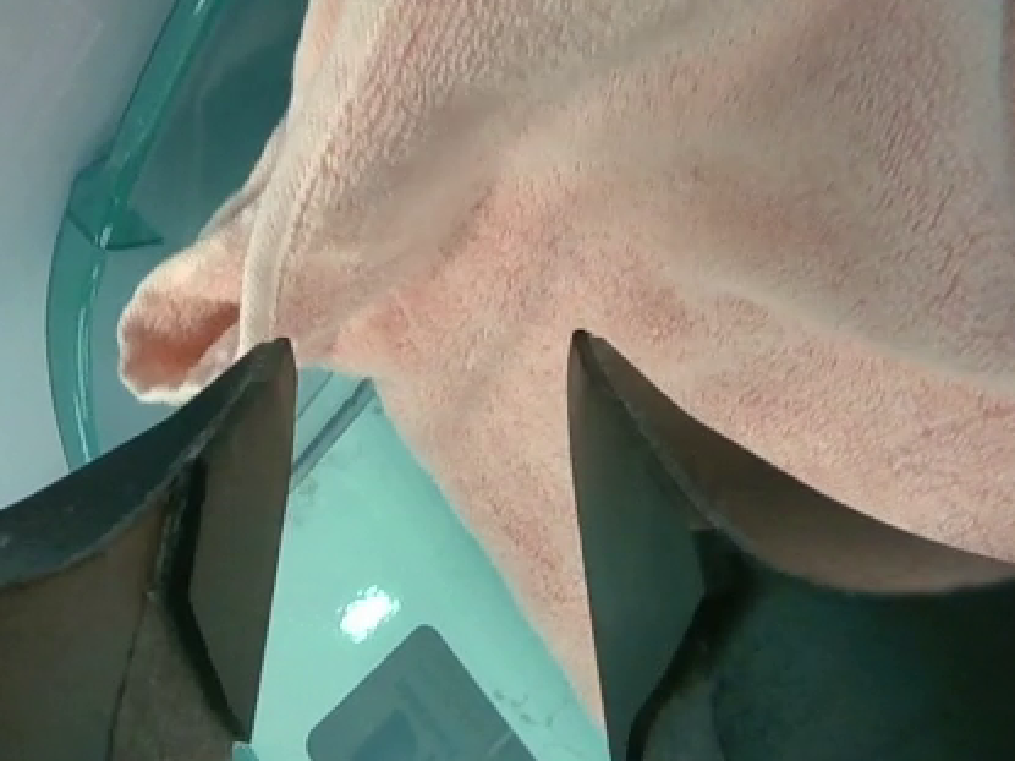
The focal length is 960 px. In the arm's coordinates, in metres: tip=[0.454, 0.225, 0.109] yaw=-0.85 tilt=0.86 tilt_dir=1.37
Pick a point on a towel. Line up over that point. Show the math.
Towel: at (683, 67)
Where the gripper would land: (589, 284)
Offset right in the picture ≈ 0.027 m
Offset up in the picture ≈ 0.044 m
Picture right, in the arm's axes = (cos(yaw), sin(yaw)) = (cos(-0.85), sin(-0.85)) = (0.660, -0.751)
Picture up, in the arm's axes = (-sin(yaw), cos(yaw)) = (0.751, 0.660)
Move = offset right * picture right + offset up * picture up = 0.027 * (0.660, -0.751) + 0.044 * (0.751, 0.660) = (0.051, 0.009) m
Goal = tip + move = (0.454, 0.225) + (0.051, 0.009) = (0.505, 0.234) m
Distance to move = sqrt(0.051^2 + 0.009^2) = 0.052 m
Lined up already (within 0.02 m)? 0.052 >= 0.02, so no
